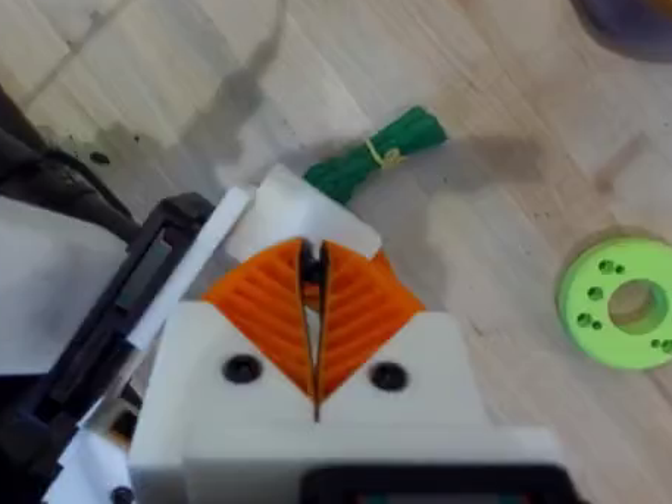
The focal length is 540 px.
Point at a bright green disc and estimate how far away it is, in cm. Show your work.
Pixel: (637, 344)
Opposite edges: (632, 238), (632, 368)
Apparent size = 368 - 238 = 130 px
Physical size ≈ 8.8 cm
Depth = focal length * physical size / apparent size = 540 * 8.8 / 130 = 36.6 cm
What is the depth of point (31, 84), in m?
0.39
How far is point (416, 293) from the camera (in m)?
0.39
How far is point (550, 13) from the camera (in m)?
0.35
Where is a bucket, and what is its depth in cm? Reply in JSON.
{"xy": [643, 24], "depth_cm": 29.1}
